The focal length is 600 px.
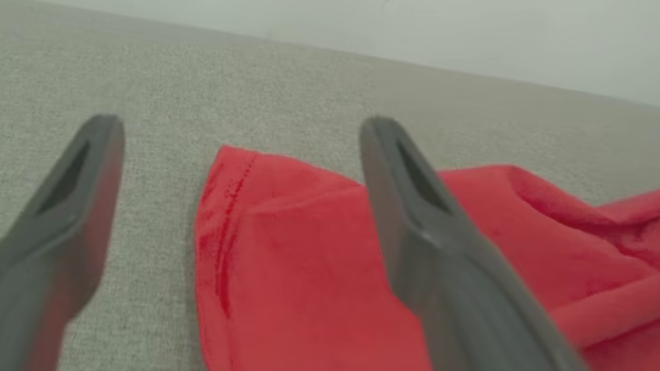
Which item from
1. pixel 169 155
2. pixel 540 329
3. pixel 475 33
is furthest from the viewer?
pixel 475 33

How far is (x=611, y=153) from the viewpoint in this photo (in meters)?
0.444

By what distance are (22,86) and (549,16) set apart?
60.9cm

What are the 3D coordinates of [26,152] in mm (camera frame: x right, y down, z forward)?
(-142, -14, 258)

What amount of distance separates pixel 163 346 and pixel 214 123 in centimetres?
14.5

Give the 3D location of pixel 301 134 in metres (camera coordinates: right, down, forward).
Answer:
(-0.016, -0.030, 0.339)

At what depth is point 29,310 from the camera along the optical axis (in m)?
0.066

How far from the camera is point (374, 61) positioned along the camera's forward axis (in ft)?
1.555

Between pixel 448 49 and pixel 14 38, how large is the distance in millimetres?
507

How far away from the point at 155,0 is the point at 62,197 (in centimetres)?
57.1

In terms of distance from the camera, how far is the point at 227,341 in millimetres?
208

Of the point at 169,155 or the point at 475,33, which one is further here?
the point at 475,33

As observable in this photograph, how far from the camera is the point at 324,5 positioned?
64.4cm

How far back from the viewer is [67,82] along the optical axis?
0.314 meters

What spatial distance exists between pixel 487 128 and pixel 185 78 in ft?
0.675

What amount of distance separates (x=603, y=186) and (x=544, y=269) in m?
0.168

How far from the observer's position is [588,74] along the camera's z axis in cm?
77.3

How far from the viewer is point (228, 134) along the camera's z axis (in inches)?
12.48

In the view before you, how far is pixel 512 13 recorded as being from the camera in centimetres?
70.1

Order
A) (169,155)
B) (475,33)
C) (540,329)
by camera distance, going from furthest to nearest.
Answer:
(475,33)
(169,155)
(540,329)

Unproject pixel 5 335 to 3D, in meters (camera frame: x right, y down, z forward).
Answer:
(-0.036, 0.017, 0.062)

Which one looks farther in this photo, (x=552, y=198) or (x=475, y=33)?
(x=475, y=33)
